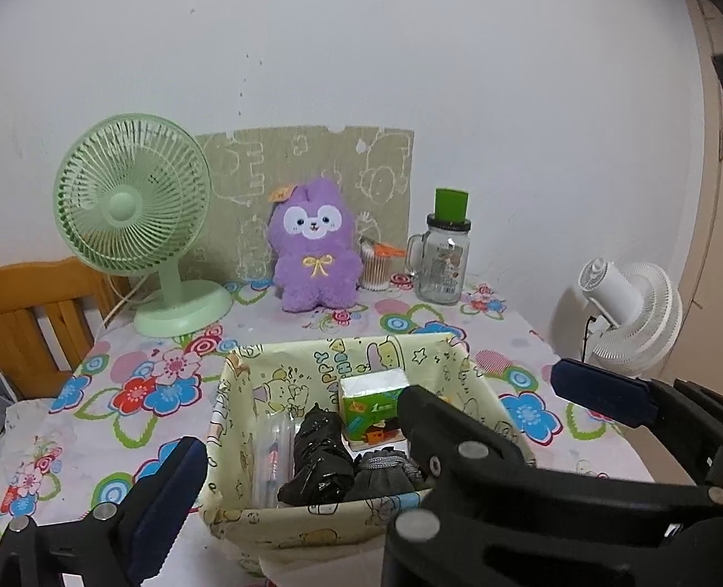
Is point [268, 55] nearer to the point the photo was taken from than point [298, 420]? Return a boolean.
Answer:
false
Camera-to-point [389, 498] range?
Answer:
149 millimetres
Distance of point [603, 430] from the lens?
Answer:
311 millimetres
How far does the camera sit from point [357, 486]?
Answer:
218 millimetres
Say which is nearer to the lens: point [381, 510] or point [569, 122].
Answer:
point [381, 510]
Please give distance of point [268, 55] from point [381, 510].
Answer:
642 millimetres
